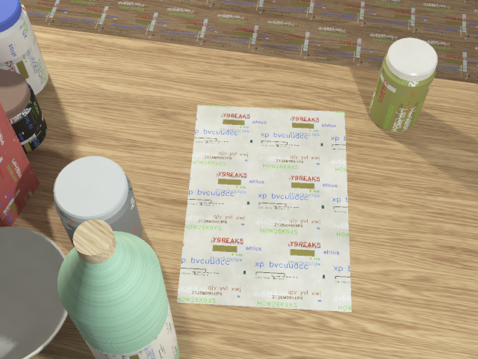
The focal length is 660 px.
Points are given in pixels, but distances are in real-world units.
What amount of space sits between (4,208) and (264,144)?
1.141ft

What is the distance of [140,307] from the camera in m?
0.547

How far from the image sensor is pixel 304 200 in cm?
87.3

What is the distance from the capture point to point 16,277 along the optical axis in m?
0.808

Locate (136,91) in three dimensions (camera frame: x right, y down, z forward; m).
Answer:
(-0.149, -0.127, 0.963)

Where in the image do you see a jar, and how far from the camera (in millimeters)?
(402, 84), 840 millimeters

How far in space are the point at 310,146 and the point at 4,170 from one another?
399 mm

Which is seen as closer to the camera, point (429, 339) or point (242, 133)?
point (429, 339)

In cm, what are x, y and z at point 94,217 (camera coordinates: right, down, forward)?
(-15.6, 4.1, 71.9)

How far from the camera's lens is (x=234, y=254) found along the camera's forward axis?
0.832 metres

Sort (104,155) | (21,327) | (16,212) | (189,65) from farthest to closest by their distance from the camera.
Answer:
(189,65) → (104,155) → (16,212) → (21,327)

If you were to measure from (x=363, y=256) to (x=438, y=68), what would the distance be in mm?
1244

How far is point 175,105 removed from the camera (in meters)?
0.950

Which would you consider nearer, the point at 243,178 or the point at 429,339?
the point at 429,339

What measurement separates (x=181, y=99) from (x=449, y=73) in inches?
47.13

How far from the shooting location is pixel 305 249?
0.836 m

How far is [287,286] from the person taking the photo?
81.1cm

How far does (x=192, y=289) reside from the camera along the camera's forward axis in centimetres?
80.8
